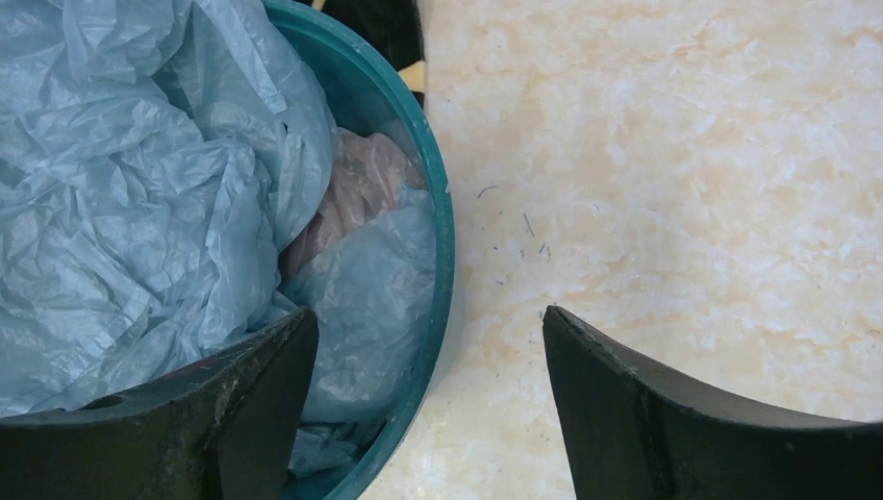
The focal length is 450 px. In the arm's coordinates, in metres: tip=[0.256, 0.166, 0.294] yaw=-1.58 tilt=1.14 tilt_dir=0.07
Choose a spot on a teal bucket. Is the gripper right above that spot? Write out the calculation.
Teal bucket: pixel (326, 46)
Spot straight below the gripper: (436, 319)
Offset right in the image ≈ -0.048 m
Offset up in the image ≈ 0.118 m
Image right, in the arm's axes = (cos(yaw), sin(yaw)) = (cos(-1.58), sin(-1.58)) = (-0.009, -1.000)
Image up, in the arm's axes = (-sin(yaw), cos(yaw)) = (1.000, -0.009)
Move = offset right × image right + offset up × image up = -0.048 × (-0.009, -1.000) + 0.118 × (1.000, -0.009) = (0.118, 0.047) m
Goal = tip + move = (0.256, 0.166) + (0.118, 0.047) = (0.374, 0.213) m
Length of the move = √(0.118² + 0.047²) = 0.127 m
Lined up (within 0.02 m)? 0.127 ≥ 0.02, so no
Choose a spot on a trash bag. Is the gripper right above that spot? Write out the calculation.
Trash bag: pixel (160, 195)
Spot straight below the gripper: (436, 319)
Offset right in the image ≈ -0.143 m
Offset up in the image ≈ 0.067 m
Image right, in the arm's axes = (cos(yaw), sin(yaw)) = (cos(-1.58), sin(-1.58)) = (-0.009, -1.000)
Image up, in the arm's axes = (-sin(yaw), cos(yaw)) = (1.000, -0.009)
Move = offset right × image right + offset up × image up = -0.143 × (-0.009, -1.000) + 0.067 × (1.000, -0.009) = (0.068, 0.142) m
Goal = tip + move = (0.256, 0.166) + (0.068, 0.142) = (0.324, 0.308) m
Length of the move = √(0.068² + 0.142²) = 0.157 m
Lined up (within 0.02 m)? 0.157 ≥ 0.02, so no
